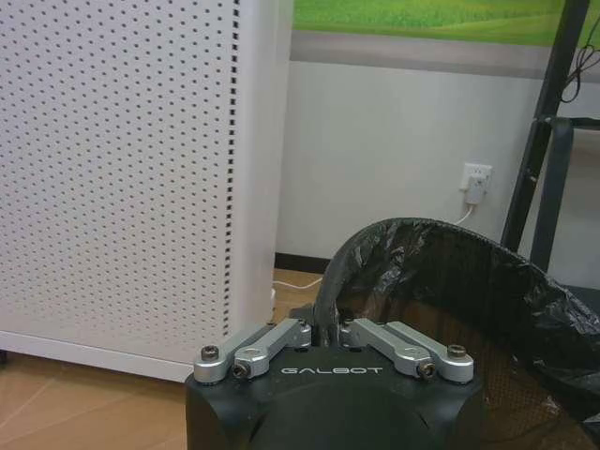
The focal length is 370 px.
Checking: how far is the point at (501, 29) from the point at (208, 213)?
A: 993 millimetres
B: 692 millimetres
A
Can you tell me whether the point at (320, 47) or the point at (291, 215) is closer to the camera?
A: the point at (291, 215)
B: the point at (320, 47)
B
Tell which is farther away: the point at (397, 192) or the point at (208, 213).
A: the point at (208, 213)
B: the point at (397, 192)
B
